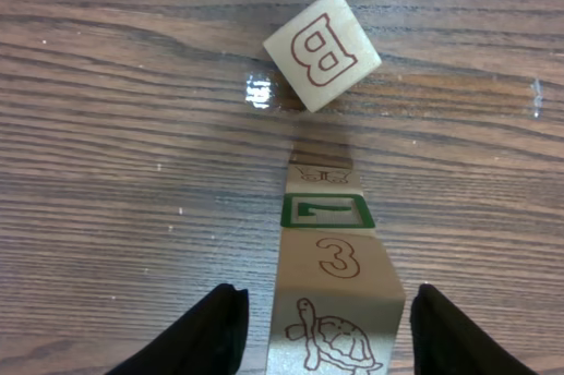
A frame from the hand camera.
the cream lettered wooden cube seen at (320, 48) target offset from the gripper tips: 0.002 metres to the right; 0.059 metres up; 0.054 metres forward
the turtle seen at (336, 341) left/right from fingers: 0.005 metres to the right
